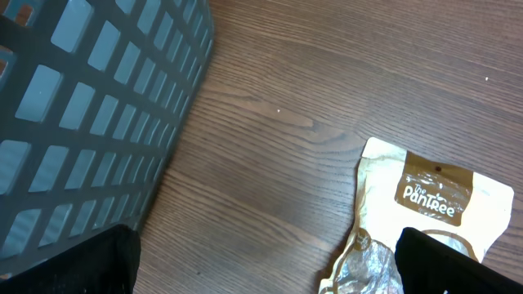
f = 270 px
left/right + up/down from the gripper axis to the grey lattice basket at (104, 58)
left by 8.9 centimeters, then up by 5.2 centimeters
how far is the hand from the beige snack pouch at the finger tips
24.9 centimeters
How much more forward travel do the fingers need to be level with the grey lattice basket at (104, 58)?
8.6 centimeters
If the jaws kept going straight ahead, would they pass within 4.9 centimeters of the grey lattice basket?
no
